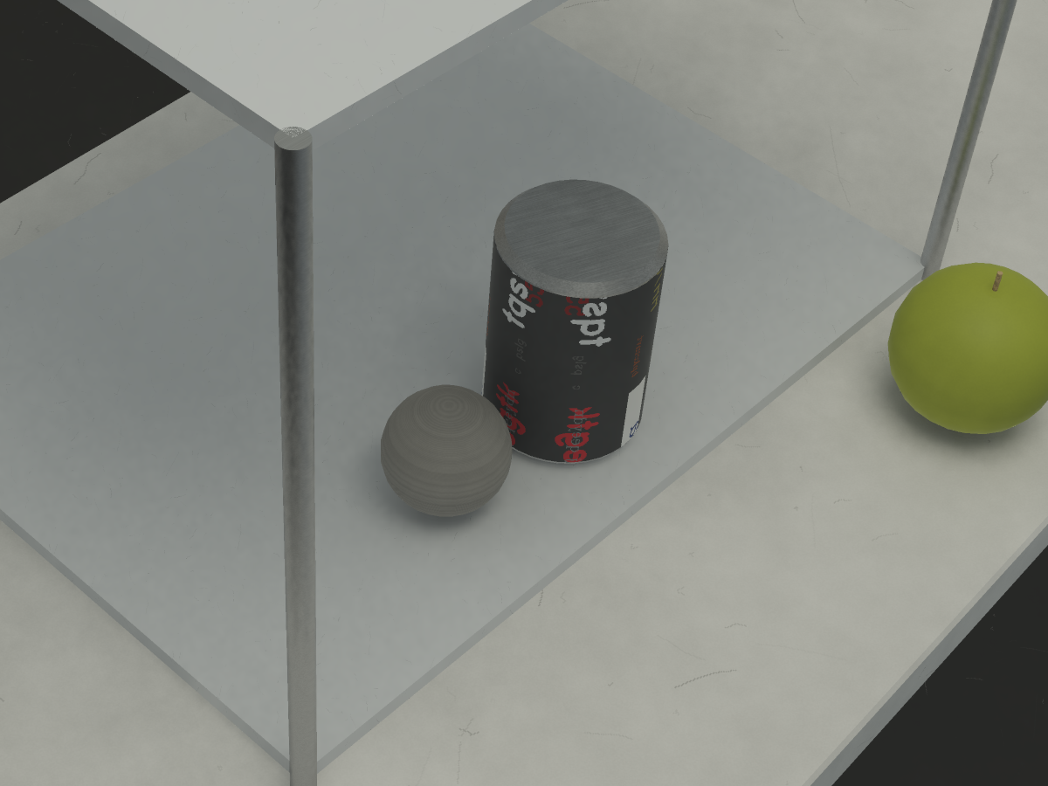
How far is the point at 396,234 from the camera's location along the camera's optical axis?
1017 mm

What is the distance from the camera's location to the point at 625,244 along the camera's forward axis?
85.7 centimetres

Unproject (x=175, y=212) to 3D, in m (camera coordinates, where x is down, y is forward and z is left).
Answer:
(-0.090, 1.018, 0.174)

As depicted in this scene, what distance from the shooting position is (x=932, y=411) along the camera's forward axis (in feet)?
3.06

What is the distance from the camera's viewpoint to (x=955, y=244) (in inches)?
41.49

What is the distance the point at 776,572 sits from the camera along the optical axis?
2.926 ft

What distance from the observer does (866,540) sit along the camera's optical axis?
35.77 inches

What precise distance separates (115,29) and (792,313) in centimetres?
47.0

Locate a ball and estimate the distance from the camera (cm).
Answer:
[445, 451], 85.0 cm

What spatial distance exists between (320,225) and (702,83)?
0.818 ft

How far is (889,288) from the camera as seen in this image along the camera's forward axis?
39.93 inches

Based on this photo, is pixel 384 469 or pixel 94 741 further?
pixel 384 469

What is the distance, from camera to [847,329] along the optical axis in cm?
99.1

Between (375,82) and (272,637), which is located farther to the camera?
(272,637)

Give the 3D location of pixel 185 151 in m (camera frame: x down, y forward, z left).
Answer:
(-0.126, 1.064, 0.176)

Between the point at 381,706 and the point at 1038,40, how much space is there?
2.002ft

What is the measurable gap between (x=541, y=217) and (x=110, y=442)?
218mm

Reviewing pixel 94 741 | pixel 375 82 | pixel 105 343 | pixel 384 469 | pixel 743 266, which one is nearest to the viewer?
pixel 375 82
